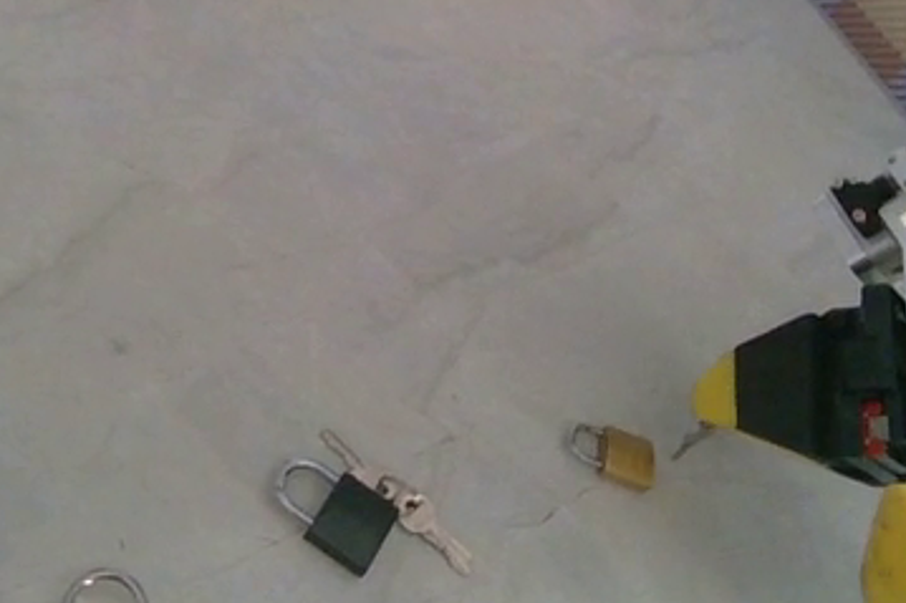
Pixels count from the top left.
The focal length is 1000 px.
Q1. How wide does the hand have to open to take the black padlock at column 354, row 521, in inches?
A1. 1.2 inches

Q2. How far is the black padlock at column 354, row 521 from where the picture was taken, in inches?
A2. 15.5 inches

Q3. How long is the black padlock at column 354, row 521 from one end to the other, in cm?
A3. 5.1 centimeters

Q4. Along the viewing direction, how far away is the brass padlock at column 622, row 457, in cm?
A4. 45.8 centimeters

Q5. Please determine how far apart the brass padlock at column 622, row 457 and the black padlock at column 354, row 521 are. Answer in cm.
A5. 13.9 centimeters

